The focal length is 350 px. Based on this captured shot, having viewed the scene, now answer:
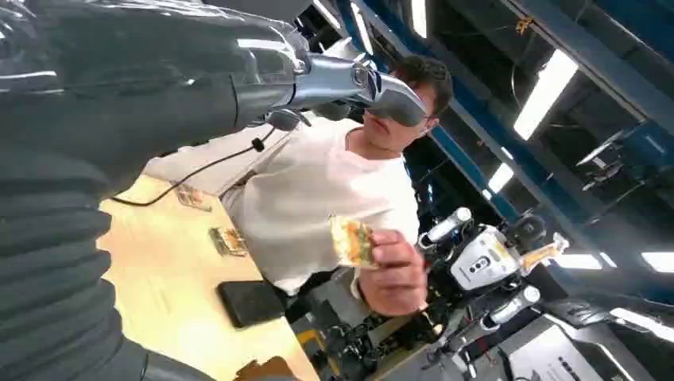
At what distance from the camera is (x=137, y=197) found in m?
0.524

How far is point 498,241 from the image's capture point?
6.438 feet

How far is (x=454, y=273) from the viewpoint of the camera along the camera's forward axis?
196.4 centimetres
